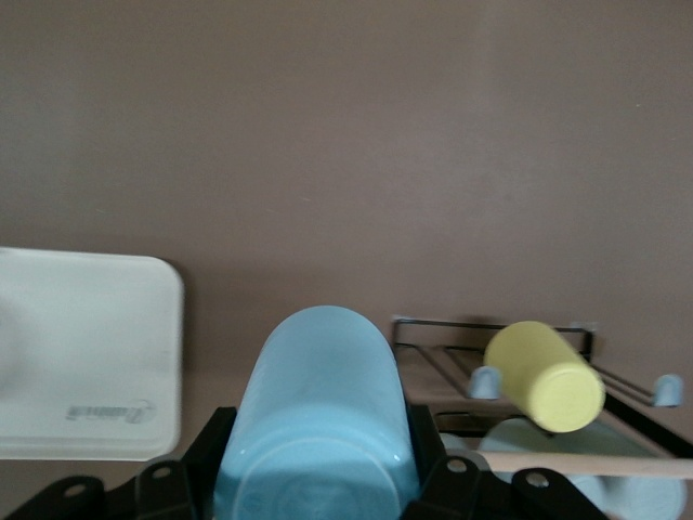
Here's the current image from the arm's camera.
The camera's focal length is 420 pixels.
How long does the yellow cup located at (547, 379) measure from end to end? In m, please. -> 0.105
With the gripper opened to 0.05 m, will the yellow cup located at (547, 379) fit between the fingers? -> no
Which has the lower depth value, the light blue cup located at (318, 449) or the yellow cup located at (547, 379)? -> light blue cup
